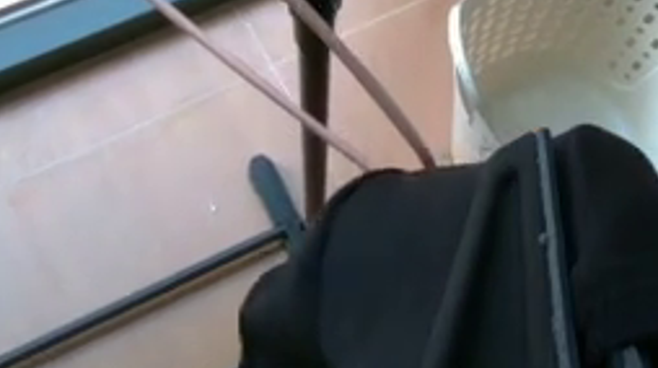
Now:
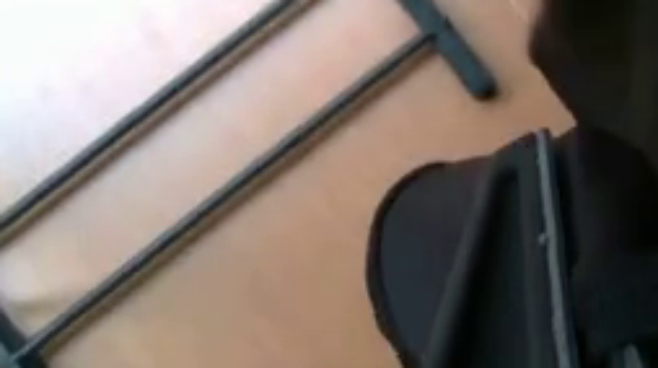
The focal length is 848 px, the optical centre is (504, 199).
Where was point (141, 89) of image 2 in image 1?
[21, 330]
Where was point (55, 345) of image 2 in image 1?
out of view
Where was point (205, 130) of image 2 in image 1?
out of view
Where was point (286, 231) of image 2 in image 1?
out of view
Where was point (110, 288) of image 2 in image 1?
out of view
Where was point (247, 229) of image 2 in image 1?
out of view
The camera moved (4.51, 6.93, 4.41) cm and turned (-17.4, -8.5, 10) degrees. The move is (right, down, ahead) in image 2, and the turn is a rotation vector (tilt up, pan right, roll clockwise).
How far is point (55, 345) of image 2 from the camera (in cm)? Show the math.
Same point in image 1: out of view, so can't triangulate
Estimated depth: about 117.9 cm
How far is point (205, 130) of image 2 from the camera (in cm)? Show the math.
Same point in image 1: out of view, so can't triangulate
Estimated depth: about 119.9 cm
